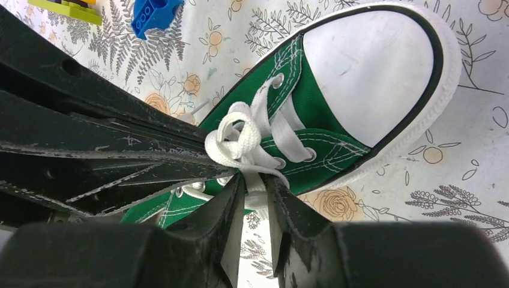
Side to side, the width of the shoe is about 112 mm.
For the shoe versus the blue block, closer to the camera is the shoe.
